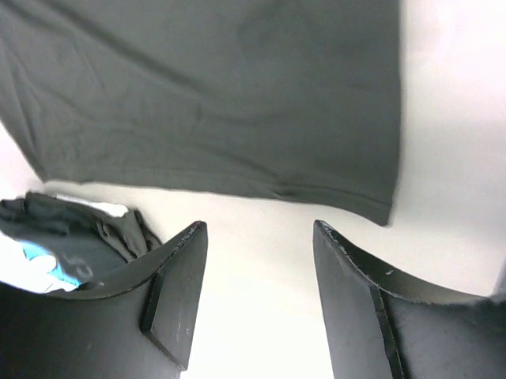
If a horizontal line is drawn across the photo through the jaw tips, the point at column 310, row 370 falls below it.
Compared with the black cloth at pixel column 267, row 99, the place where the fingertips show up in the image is lower.
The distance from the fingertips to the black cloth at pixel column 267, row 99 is 0.12 meters.
